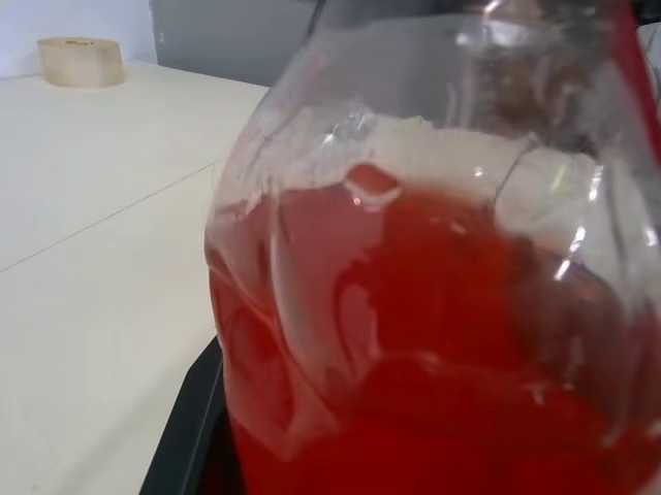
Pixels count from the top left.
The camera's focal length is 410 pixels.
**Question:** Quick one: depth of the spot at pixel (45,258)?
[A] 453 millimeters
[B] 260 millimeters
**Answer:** [B] 260 millimeters

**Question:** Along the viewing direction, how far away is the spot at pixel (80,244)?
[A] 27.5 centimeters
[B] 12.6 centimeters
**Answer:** [A] 27.5 centimeters

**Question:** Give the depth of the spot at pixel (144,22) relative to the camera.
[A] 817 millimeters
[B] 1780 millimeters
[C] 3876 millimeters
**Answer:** [A] 817 millimeters

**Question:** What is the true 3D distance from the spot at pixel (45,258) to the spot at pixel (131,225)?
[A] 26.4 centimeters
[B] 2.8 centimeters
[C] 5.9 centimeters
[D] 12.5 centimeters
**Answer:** [C] 5.9 centimeters

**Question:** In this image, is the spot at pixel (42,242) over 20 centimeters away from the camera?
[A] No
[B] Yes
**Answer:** [B] Yes

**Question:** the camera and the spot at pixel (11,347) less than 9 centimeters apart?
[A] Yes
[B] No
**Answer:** [B] No

